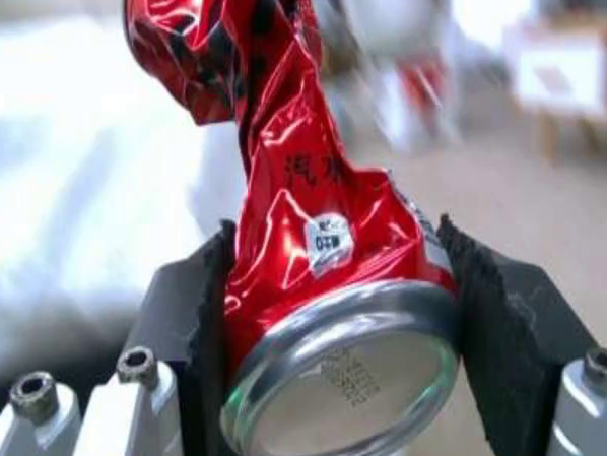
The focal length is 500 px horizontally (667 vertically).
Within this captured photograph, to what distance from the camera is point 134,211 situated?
42.5cm

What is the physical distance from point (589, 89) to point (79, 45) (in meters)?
1.626

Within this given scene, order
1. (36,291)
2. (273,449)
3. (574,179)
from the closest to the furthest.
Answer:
(273,449)
(36,291)
(574,179)

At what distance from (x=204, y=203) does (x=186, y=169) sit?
2.8 centimetres

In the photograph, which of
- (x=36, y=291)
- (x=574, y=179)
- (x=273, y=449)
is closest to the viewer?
(x=273, y=449)

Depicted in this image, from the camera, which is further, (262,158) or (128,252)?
(128,252)

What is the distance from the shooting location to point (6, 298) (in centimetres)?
41.2

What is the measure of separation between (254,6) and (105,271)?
0.341 metres

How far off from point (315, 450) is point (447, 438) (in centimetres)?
72.8

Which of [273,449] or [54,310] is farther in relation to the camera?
[54,310]

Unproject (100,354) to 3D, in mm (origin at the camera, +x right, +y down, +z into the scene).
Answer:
(-192, 90, 459)

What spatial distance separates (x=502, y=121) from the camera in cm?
245.9

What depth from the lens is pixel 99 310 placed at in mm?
430

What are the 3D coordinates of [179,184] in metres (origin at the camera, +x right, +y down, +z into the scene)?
(-0.110, -0.029, 0.436)

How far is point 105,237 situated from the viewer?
422mm

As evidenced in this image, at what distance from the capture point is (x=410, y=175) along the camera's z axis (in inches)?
79.09

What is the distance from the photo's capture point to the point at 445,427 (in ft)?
2.645

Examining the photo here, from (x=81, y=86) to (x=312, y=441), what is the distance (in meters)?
0.392

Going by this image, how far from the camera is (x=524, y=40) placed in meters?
1.860

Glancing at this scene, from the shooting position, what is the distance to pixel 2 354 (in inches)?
17.17

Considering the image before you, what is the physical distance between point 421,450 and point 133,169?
56.8 centimetres

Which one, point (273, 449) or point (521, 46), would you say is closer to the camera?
point (273, 449)

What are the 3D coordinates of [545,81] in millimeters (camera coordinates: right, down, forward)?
(861, -389, 1781)
